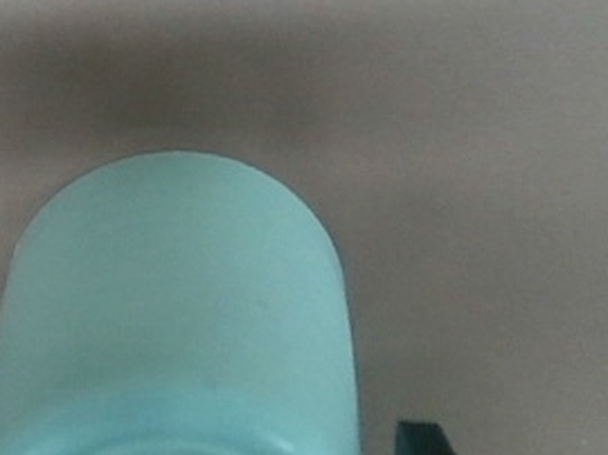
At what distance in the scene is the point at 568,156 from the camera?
193 millimetres

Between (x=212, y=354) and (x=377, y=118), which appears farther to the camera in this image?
(x=377, y=118)

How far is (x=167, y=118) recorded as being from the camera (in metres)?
0.180

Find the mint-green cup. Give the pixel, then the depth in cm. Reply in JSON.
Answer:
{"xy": [174, 413], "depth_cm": 11.0}

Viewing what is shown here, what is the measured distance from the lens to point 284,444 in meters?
0.114

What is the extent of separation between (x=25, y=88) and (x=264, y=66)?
1.96 inches

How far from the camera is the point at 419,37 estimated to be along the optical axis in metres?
0.180

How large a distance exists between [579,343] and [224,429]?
0.120m

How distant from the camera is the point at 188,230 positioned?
0.489 feet

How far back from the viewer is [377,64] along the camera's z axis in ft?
0.594

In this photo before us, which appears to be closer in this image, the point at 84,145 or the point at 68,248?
the point at 68,248

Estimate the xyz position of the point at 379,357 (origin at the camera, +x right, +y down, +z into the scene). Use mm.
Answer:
(16, 29, 204)

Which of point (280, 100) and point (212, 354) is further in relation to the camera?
point (280, 100)

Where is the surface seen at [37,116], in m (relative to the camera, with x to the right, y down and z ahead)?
(-0.056, -0.023, 0.176)

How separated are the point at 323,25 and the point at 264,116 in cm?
2.2

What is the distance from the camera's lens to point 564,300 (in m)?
0.204

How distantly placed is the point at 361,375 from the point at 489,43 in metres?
0.079

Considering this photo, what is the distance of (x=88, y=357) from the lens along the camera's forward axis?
0.388 feet
